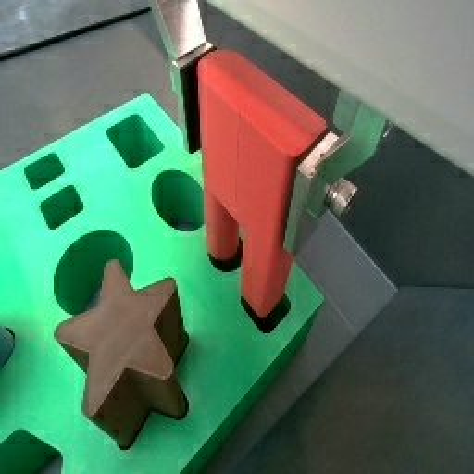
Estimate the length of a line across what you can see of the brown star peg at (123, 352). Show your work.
Actual size ≈ 5.2 cm
Edges: (84, 367), (183, 330)
Size in the image = √((183 − 84)² + (367 − 330)²) = 106 px
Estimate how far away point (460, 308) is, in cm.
19.1
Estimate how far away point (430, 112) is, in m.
0.063
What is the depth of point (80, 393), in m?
0.159
